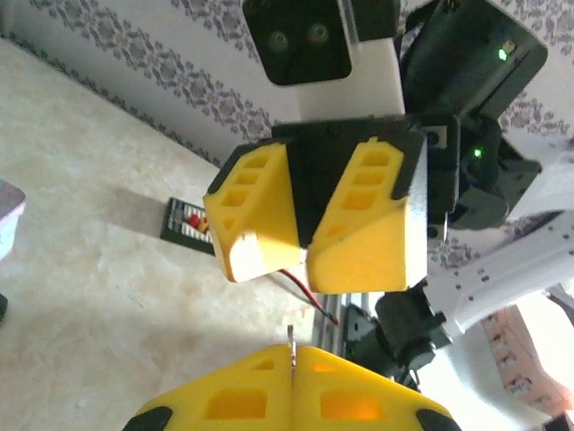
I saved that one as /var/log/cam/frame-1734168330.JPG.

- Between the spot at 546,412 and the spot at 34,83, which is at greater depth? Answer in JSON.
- {"estimate": "spot at 546,412"}
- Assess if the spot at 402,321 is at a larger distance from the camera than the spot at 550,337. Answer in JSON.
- {"estimate": false}
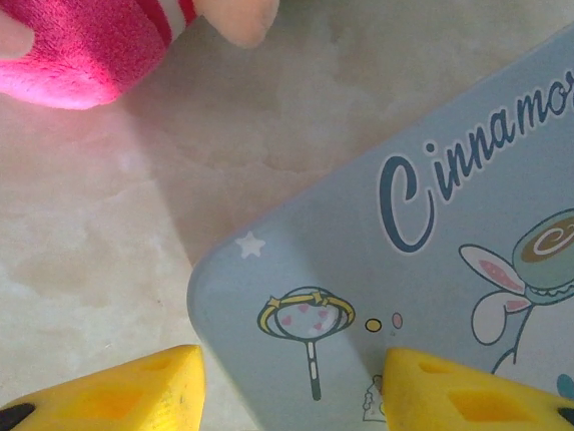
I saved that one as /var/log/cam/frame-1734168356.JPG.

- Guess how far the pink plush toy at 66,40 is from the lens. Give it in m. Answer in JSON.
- {"estimate_m": 0.102}
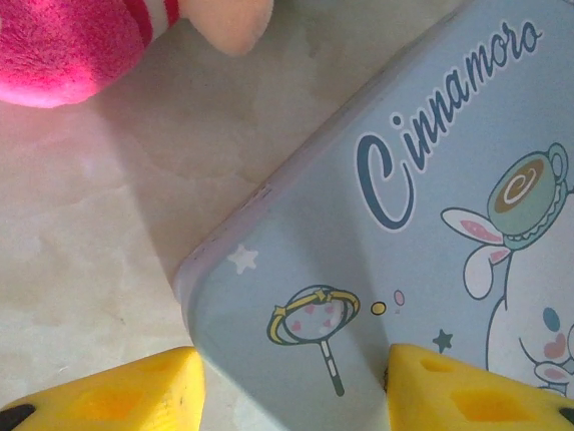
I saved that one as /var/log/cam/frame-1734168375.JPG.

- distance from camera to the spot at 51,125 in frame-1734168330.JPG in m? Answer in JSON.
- {"estimate_m": 0.549}
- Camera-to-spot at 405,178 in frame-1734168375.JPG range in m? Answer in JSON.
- {"estimate_m": 0.099}
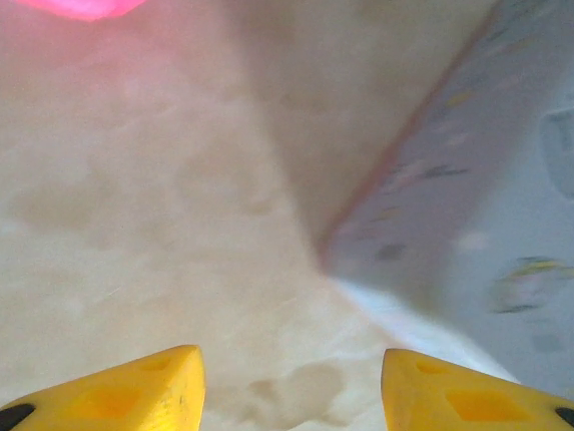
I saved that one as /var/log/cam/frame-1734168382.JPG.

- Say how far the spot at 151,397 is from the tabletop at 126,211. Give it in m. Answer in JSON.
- {"estimate_m": 0.084}
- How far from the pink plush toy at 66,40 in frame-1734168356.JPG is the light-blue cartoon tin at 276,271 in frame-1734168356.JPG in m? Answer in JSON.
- {"estimate_m": 0.080}
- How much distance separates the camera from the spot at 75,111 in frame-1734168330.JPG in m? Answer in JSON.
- {"estimate_m": 0.596}
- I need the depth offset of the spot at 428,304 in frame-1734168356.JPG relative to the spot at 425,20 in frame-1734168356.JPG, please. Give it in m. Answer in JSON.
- {"estimate_m": -0.090}
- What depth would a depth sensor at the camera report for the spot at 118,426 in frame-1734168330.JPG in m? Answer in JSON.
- {"estimate_m": 0.337}
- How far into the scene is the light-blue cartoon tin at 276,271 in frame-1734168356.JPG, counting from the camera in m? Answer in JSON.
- {"estimate_m": 0.088}
